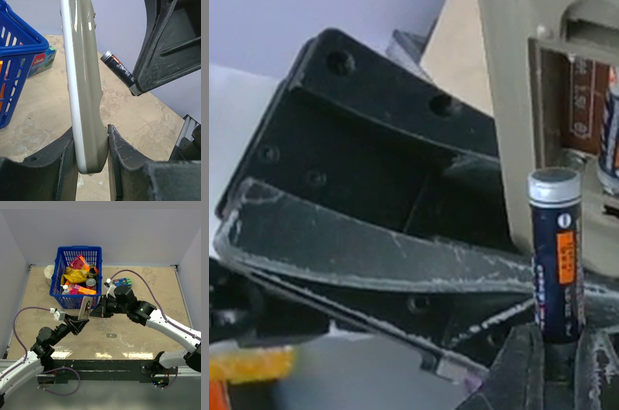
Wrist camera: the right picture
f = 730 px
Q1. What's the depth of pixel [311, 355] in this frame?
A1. Approx. 0.829 metres.

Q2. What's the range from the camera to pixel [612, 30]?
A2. Approx. 0.116 metres.

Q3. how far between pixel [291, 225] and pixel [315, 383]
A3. Approx. 0.643 metres.

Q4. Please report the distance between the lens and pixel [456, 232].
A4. Approx. 0.241 metres.

